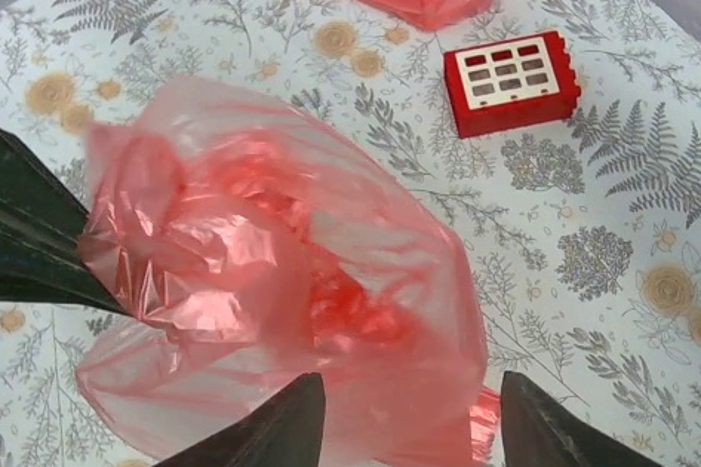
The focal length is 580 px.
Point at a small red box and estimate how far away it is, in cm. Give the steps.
Location: (516, 82)
Edge pixels: (450, 96), (573, 71)
Size in the image = sqrt((573 - 450)^2 + (96 - 71)^2) = 126 px
Real size: about 10.1 cm
Distance from the camera = focal length * real size / size in the image = 580 * 10.1 / 126 = 46.5 cm
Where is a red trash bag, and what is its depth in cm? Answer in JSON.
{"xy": [266, 255], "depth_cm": 15.4}
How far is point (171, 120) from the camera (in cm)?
15.9
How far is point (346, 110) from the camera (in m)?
0.502
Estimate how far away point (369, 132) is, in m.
0.495
